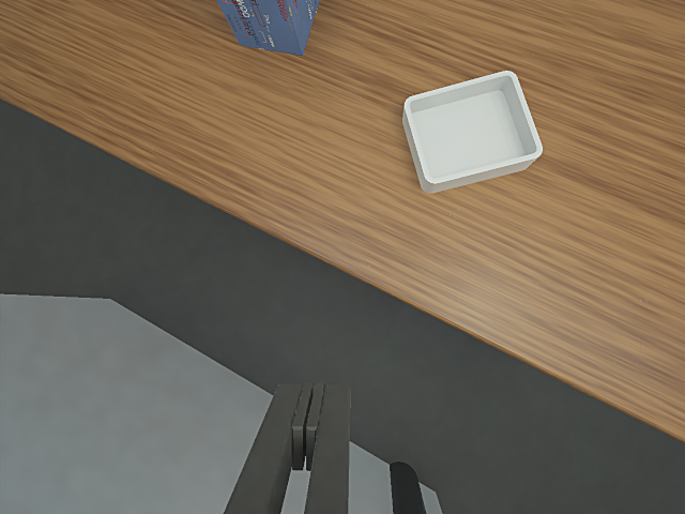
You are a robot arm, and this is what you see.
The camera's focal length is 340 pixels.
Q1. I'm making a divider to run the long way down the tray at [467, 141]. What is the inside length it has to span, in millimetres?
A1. 92

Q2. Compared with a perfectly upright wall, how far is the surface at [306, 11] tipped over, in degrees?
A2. 0

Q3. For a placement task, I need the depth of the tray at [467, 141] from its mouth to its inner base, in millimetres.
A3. 20

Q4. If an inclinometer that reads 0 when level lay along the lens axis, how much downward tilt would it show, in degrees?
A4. 79

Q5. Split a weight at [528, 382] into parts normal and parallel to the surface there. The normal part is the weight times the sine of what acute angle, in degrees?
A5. 90

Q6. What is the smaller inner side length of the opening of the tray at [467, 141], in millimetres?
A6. 77

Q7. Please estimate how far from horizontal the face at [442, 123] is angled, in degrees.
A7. 0

